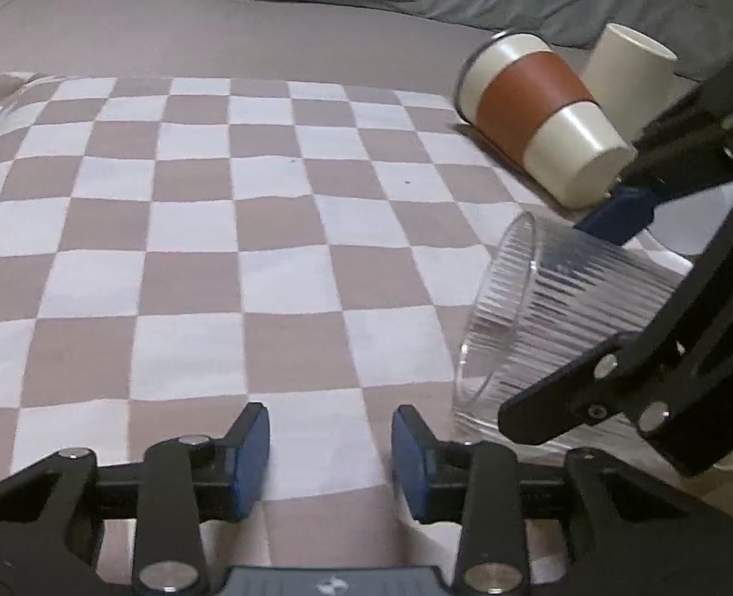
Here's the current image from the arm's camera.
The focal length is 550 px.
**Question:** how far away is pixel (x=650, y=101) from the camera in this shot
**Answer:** 12.7 inches.

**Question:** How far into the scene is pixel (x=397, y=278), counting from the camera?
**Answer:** 9.5 inches.

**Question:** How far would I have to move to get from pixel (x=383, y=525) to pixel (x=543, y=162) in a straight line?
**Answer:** 9.1 inches.

